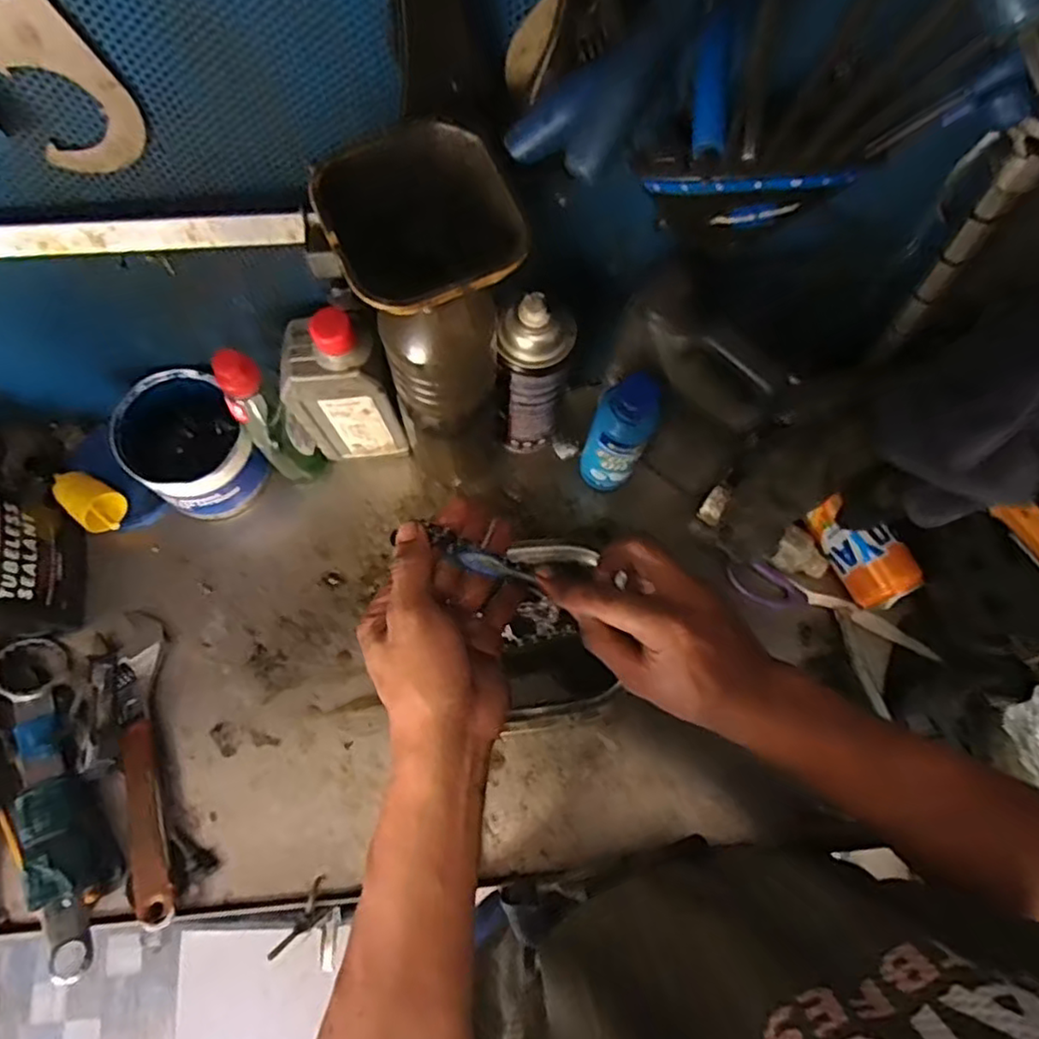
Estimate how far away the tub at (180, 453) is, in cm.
58.8
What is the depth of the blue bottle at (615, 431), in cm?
55.7
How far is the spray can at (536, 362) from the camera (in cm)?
55.1
